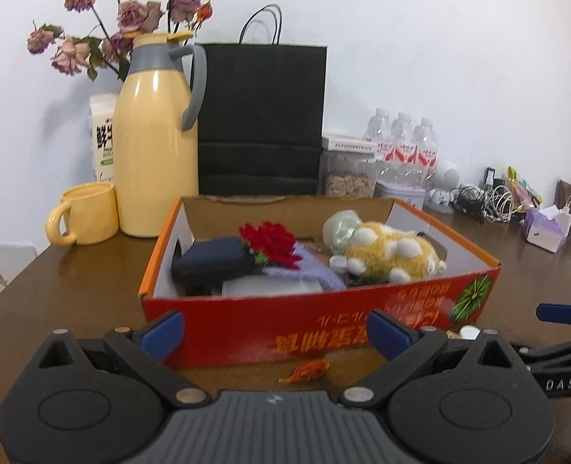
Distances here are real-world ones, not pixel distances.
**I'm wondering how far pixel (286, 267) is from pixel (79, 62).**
477mm

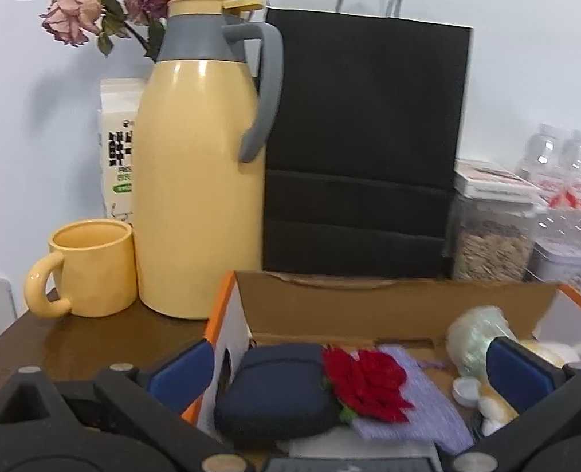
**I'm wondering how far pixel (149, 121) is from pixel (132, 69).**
309mm

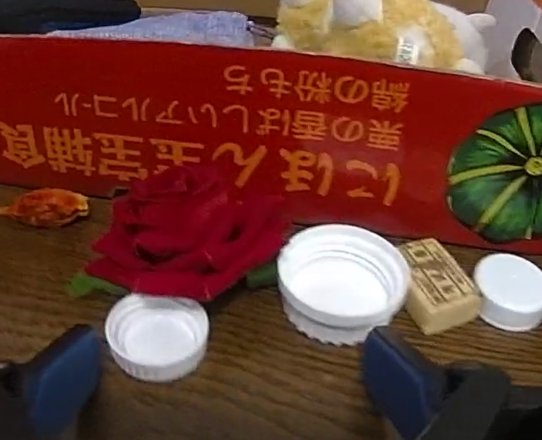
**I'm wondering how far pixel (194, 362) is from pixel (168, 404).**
15mm

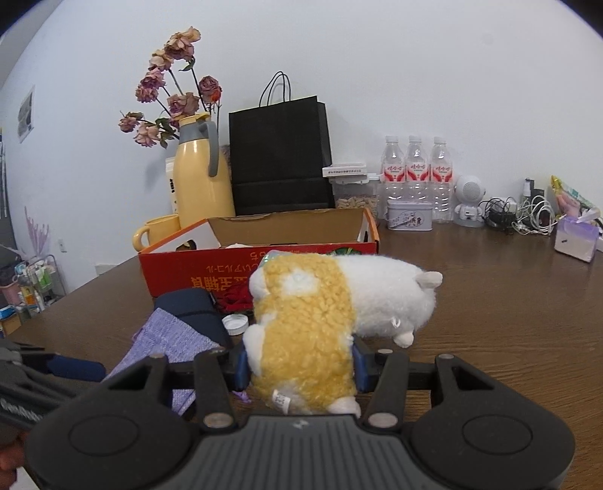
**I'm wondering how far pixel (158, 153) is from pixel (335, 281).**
993mm

